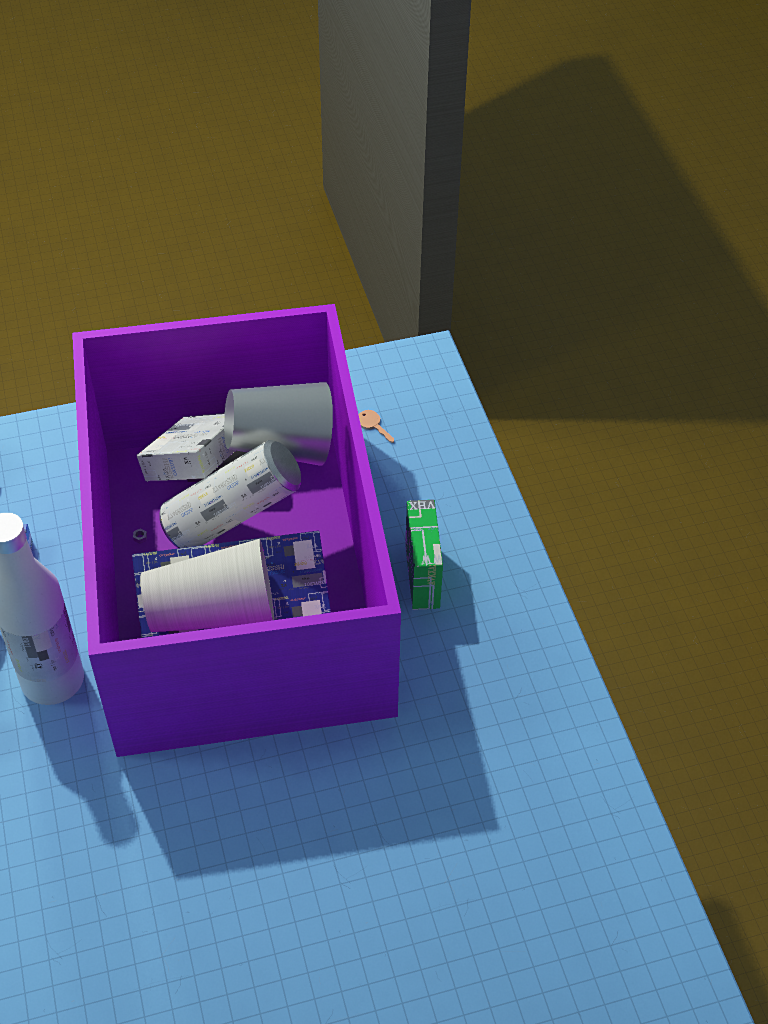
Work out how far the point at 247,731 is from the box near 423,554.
around 0.2 m

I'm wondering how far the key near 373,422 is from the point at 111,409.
around 0.3 m

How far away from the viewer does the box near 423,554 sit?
around 1.4 m

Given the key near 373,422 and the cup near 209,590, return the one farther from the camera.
the key

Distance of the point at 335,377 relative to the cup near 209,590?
around 0.3 m

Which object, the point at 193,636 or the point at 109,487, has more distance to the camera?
the point at 109,487

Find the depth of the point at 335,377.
around 1.4 m

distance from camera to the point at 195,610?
around 1.3 m

